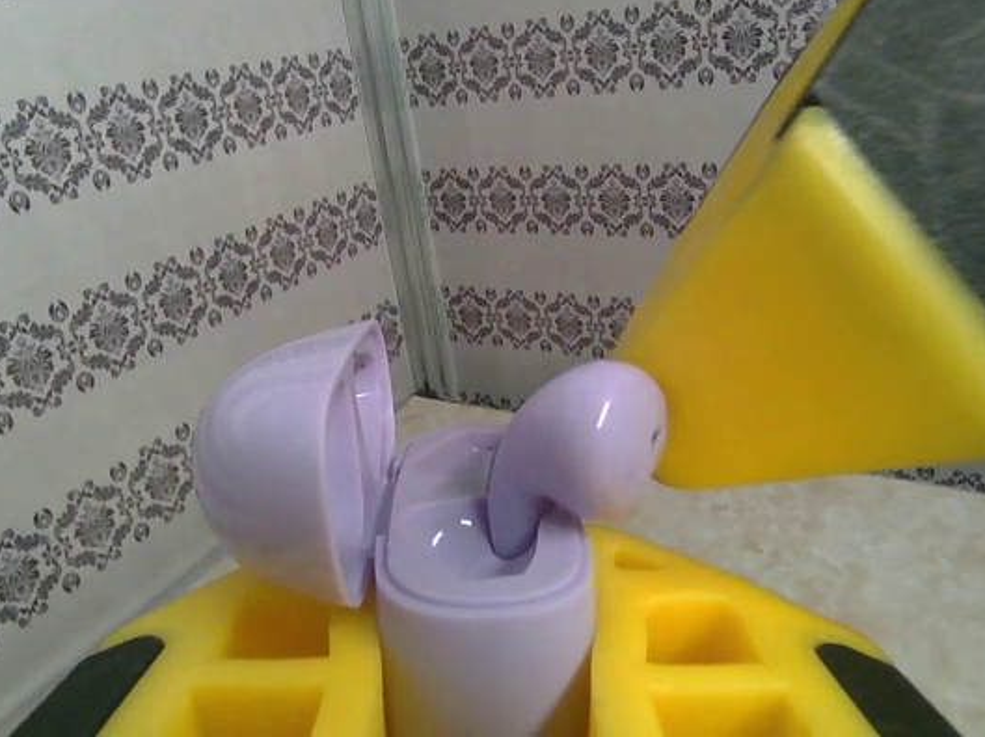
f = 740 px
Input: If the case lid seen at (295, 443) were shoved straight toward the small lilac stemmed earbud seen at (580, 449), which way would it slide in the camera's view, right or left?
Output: right
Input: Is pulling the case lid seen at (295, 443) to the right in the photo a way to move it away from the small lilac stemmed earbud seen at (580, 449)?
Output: no
